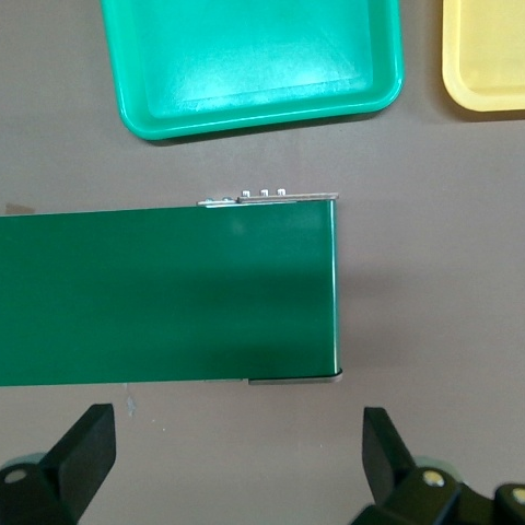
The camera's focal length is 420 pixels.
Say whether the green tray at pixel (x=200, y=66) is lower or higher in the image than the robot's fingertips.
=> higher
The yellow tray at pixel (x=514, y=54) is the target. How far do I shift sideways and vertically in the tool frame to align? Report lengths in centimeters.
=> right by 23.3, up by 22.3
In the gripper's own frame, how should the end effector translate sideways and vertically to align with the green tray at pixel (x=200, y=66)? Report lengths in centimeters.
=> left by 5.2, up by 21.5
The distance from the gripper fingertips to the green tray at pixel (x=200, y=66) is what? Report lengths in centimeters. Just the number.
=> 33.6
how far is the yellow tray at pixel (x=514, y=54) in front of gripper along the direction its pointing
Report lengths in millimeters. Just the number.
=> 240
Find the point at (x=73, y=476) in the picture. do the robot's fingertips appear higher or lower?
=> higher
